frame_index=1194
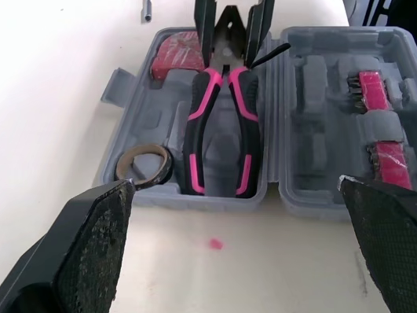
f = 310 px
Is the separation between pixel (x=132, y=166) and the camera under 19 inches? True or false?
True.
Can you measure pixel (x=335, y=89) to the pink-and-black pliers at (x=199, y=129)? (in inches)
approx 5 inches
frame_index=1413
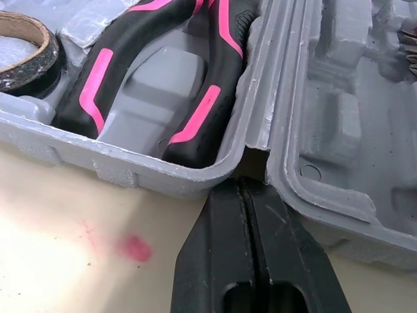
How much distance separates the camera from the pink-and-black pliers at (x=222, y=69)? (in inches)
Around 4 inches.
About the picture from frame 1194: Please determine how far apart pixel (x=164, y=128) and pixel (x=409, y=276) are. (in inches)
My estimate is 8 inches.
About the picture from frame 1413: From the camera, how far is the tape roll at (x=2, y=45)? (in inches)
Depth: 4 inches.
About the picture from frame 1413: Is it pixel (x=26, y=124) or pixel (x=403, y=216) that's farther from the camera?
Probably pixel (x=403, y=216).
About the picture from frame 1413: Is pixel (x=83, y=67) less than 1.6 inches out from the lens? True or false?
False.
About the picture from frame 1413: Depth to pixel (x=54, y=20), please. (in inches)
Close to 5 inches.
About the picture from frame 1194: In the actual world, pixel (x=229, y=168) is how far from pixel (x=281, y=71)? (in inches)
Straight line: 4 inches.
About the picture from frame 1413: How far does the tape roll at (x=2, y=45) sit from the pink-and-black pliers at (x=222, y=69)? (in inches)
They're about 3 inches apart.
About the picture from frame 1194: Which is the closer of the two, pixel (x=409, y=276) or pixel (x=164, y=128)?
pixel (x=409, y=276)
